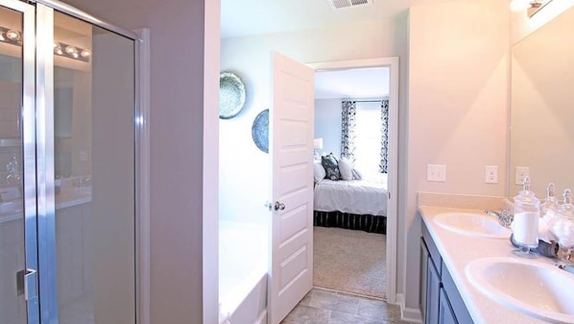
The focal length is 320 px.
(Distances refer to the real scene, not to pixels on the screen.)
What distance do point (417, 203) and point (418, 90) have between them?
33.9 inches

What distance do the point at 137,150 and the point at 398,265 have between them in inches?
88.3

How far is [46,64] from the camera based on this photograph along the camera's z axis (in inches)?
49.2

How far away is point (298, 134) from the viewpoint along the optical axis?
2670 millimetres

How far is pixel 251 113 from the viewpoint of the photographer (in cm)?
310

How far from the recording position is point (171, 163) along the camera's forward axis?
4.92ft

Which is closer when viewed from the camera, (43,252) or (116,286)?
(43,252)

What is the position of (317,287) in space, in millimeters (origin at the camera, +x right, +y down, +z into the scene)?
(287, 1192, 2988)

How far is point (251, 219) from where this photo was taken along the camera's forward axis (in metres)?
3.12

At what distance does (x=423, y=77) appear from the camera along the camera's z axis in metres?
2.39

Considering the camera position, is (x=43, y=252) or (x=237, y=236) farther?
(x=237, y=236)

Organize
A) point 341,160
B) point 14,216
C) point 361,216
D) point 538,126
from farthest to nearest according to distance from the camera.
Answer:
point 341,160, point 361,216, point 538,126, point 14,216

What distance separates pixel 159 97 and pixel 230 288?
181 cm

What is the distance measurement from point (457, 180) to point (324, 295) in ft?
4.88

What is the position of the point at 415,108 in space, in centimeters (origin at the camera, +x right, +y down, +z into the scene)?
(98, -41, 242)

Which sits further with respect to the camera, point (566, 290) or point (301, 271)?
point (301, 271)

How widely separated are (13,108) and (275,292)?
1.91 m

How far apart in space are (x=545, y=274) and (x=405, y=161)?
1.40 meters

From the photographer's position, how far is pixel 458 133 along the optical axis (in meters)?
2.35

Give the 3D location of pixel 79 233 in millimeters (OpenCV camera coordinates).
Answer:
(-1125, 385, 1699)

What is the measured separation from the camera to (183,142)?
57.5 inches

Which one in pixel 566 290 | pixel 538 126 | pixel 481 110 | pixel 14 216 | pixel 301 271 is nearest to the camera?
pixel 566 290

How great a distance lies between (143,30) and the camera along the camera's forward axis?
5.01 ft
